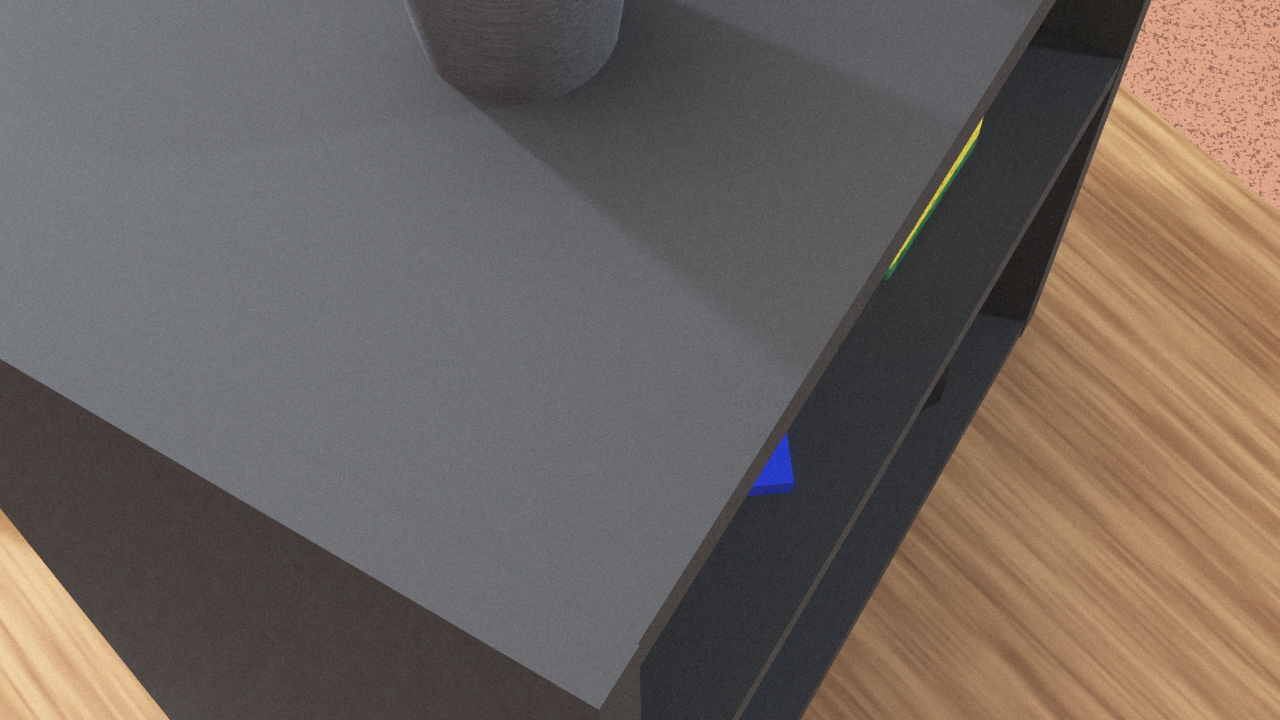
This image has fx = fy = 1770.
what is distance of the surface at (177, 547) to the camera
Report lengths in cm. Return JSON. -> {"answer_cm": 41.7}
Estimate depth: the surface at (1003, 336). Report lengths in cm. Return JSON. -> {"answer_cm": 79.5}
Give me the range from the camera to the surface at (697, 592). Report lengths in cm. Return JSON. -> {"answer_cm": 53.8}
